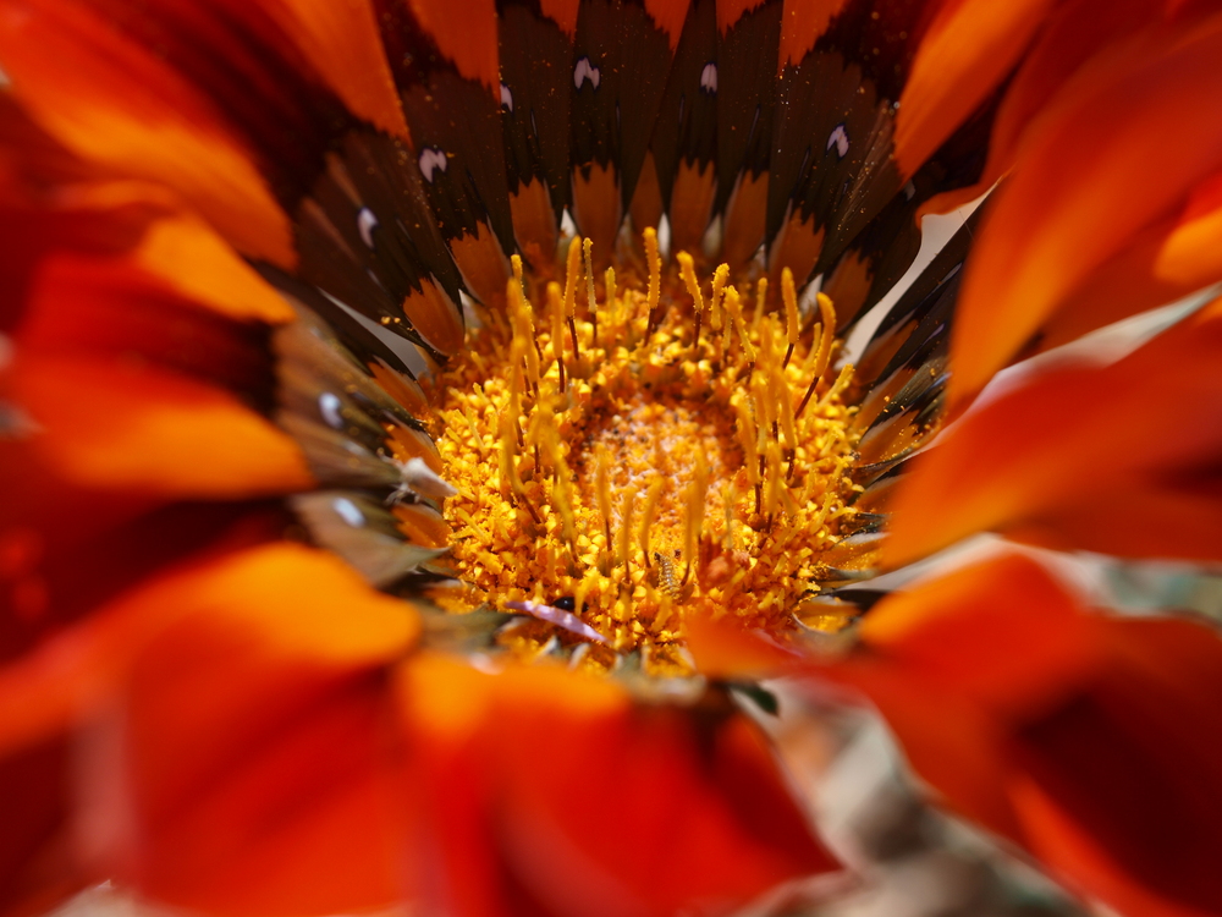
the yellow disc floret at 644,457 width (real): 2.0 centimeters
